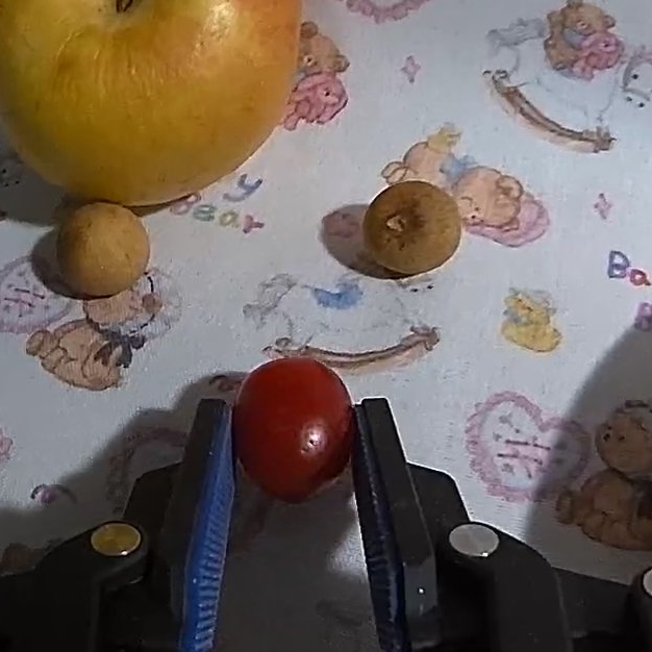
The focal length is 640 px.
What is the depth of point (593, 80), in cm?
16.4
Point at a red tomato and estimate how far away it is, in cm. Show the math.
Pixel: (295, 435)
Endpoints: (293, 357), (293, 501)
Size in pixels = 501 - 357 = 144 px
Physical size ≈ 2.7 cm
Distance from the camera = focal length × physical size / size in pixels = 640 × 2.7 / 144 = 12.0 cm
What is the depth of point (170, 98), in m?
0.132
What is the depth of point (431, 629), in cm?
6.5
